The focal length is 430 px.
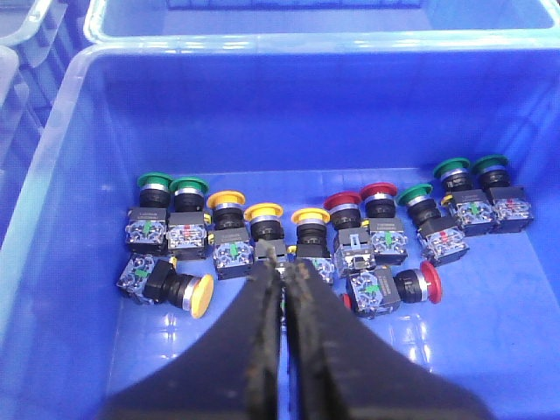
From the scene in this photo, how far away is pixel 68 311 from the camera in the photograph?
0.282m

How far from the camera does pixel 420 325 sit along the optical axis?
385mm

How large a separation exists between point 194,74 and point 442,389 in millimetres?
336

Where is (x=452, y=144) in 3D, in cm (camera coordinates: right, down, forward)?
(18.0, -4.9, 45.4)

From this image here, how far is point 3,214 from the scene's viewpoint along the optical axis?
294 mm

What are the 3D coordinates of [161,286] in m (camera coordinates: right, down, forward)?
(-0.100, 0.079, 0.363)

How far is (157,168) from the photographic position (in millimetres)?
440

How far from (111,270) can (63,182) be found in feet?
0.345

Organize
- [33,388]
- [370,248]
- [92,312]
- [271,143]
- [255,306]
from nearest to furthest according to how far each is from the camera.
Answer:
1. [255,306]
2. [33,388]
3. [92,312]
4. [370,248]
5. [271,143]

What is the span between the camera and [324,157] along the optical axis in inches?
17.83

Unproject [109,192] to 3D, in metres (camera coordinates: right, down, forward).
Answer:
(-0.144, 0.001, 0.365)

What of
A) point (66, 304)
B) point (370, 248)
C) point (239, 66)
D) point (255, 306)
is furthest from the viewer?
point (370, 248)

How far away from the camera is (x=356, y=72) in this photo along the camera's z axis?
14.46 inches

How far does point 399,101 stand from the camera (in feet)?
1.306

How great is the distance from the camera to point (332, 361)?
0.216 ft

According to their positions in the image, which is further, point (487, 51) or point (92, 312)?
point (487, 51)

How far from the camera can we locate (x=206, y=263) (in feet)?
1.322

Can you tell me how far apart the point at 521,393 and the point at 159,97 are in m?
0.389

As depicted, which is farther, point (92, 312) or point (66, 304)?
point (92, 312)

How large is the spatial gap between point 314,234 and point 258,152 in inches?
4.09

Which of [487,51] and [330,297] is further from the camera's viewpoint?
[487,51]

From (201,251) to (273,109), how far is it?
14.5 cm

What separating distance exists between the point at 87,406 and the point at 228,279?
145 millimetres
